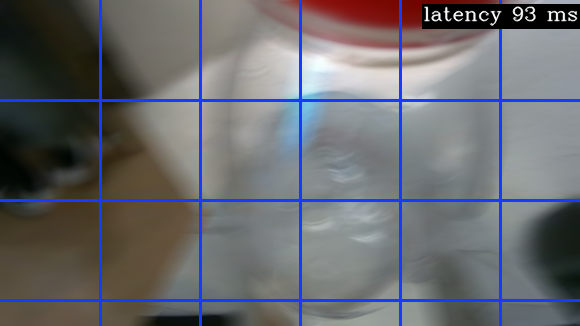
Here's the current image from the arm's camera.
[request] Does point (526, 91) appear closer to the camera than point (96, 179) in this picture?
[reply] yes
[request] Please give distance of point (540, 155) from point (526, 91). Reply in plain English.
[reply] distance from point (540, 155) to point (526, 91) is roughly 75 millimetres
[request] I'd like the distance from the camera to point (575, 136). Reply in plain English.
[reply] The photo places point (575, 136) at a depth of 341 millimetres.
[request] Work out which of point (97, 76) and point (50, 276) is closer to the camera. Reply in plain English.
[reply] Between point (50, 276) and point (97, 76), the nearer to the camera turns out to be point (50, 276).
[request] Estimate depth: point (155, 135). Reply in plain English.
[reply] The photo places point (155, 135) at a depth of 1341 millimetres.
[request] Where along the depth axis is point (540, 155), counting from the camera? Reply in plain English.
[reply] The depth of point (540, 155) is 332 millimetres.
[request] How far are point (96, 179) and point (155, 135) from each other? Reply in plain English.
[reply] A string stretched from point (96, 179) to point (155, 135) would measure 251 millimetres.
